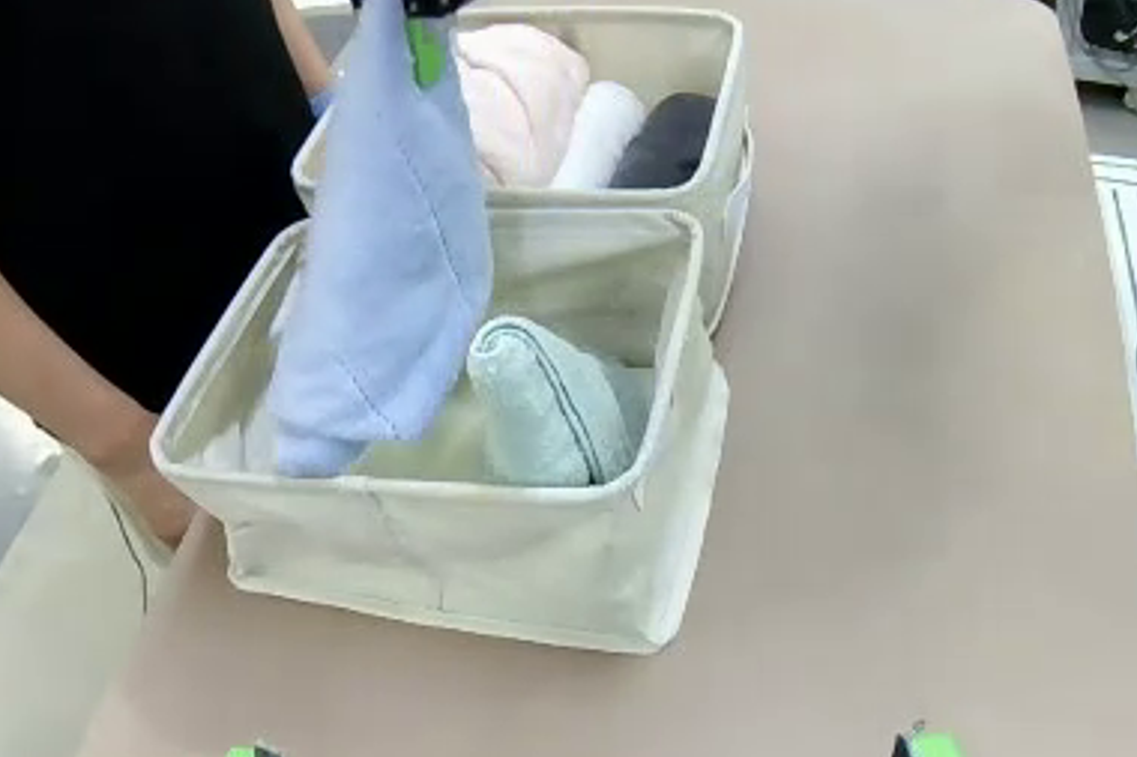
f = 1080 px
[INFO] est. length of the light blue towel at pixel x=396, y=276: 8.7 inches.
